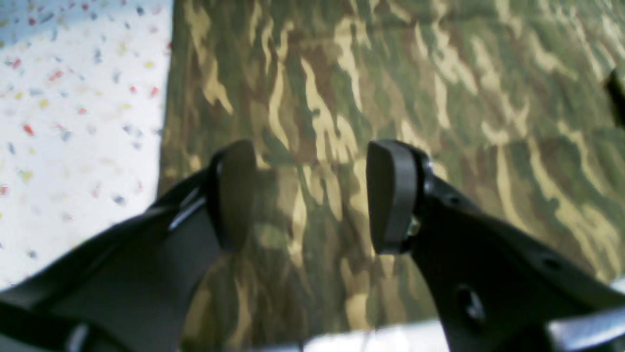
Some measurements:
Input: Could you work out the distance between the surface at (468, 286) and the surface at (589, 68)?
Output: Roughly 27.1 cm.
Input: The surface at (468, 286) closer than 10 cm to the lens?
Output: yes
Input: Now find how far the surface at (342, 143) is from the surface at (614, 79).
Output: ~23.1 cm
Input: How much distance lies between the surface at (106, 79) and the surface at (620, 63), point to point?
Output: Roughly 44.8 cm in a straight line.
Input: i need the depth for the surface at (589, 68)
Output: It's 21.8 cm away.
Input: Now determine: the surface at (106, 79) or the surface at (332, 295), which is farther from the camera?
Output: The more distant is the surface at (106, 79).
Input: What depth does the camera see the surface at (342, 143) at?
Output: It's 20.7 cm away.
Input: Estimate the distance between the camera and the surface at (620, 63).
Output: Depth: 21.8 cm.
